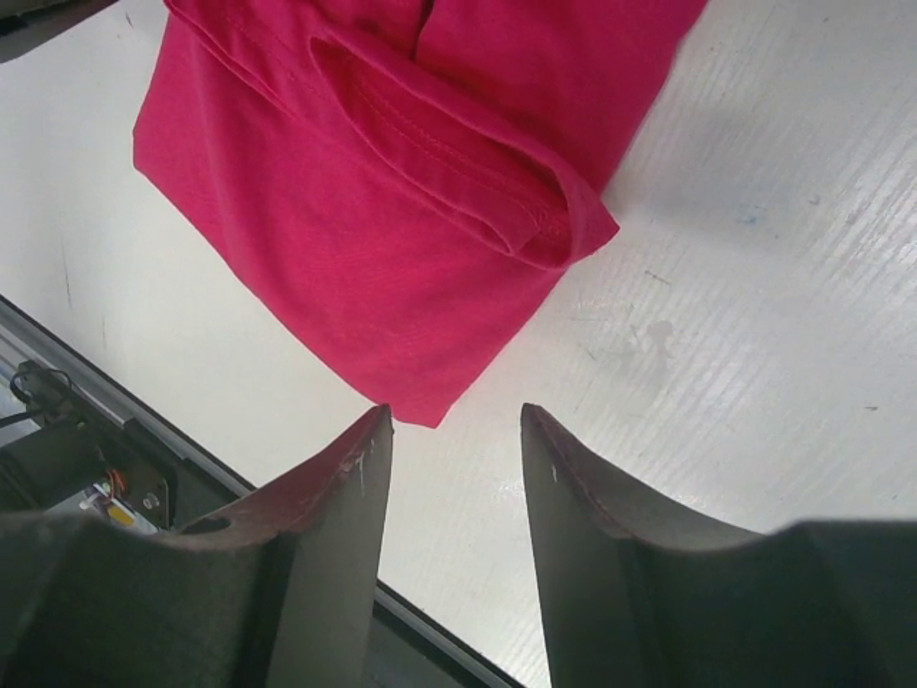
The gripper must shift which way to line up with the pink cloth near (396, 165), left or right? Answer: left
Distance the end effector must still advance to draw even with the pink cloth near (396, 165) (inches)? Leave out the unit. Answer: 4.2
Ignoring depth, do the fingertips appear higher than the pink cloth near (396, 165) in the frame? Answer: no
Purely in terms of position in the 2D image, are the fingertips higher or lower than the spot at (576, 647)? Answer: higher
